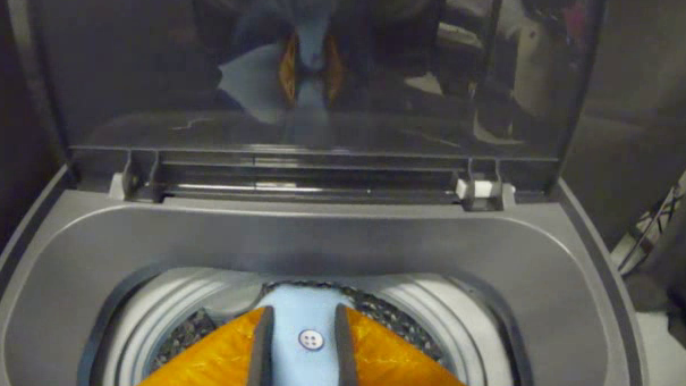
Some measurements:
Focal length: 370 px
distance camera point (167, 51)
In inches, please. 8.1 inches.
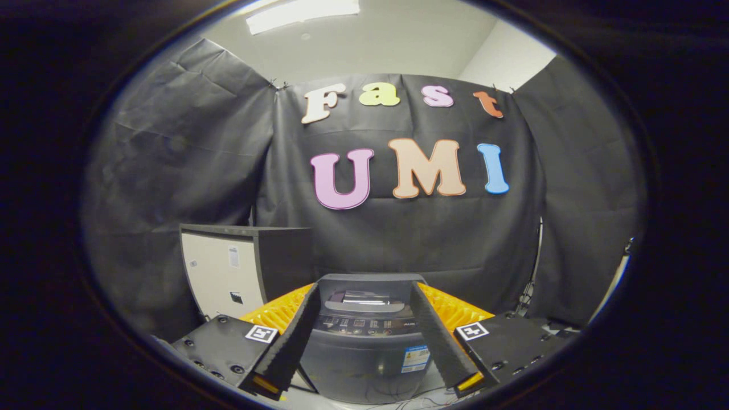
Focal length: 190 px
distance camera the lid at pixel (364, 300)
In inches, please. 18.1 inches.
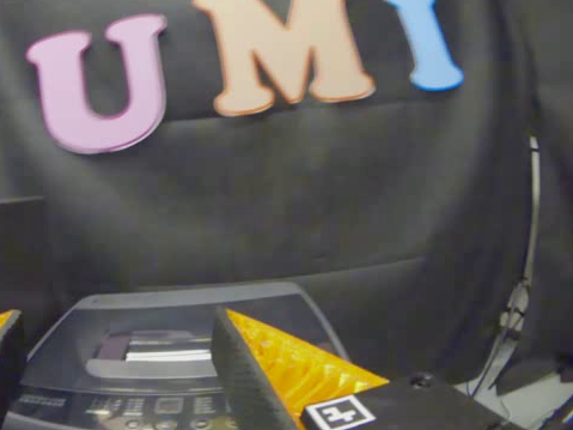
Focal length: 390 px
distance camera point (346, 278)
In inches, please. 32.0 inches.
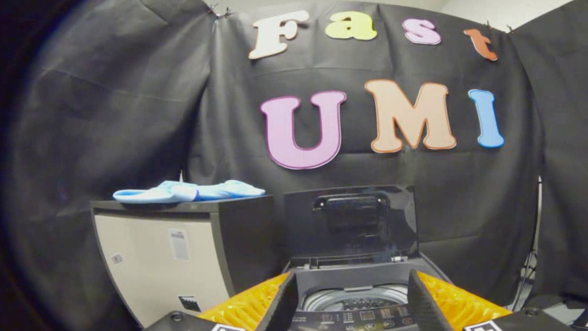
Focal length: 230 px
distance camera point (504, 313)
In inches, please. 2.0 inches.
